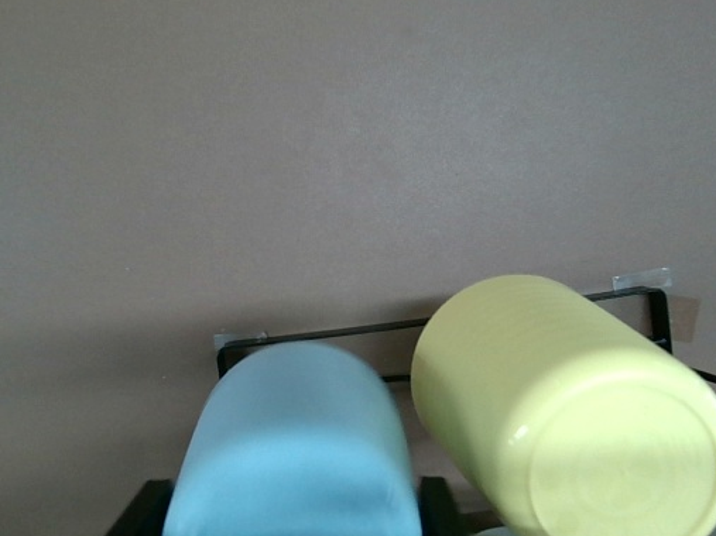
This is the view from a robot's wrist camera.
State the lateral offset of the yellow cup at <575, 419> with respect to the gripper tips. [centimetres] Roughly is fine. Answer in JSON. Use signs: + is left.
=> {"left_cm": -7}
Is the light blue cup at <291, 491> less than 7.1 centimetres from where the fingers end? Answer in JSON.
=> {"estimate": true}
